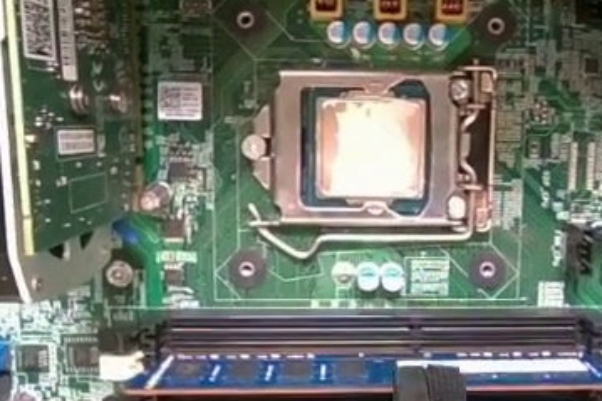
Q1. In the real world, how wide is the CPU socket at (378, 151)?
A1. 2 in.

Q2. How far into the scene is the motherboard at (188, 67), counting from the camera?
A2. 8 in.

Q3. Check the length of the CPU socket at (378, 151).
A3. 3 in.

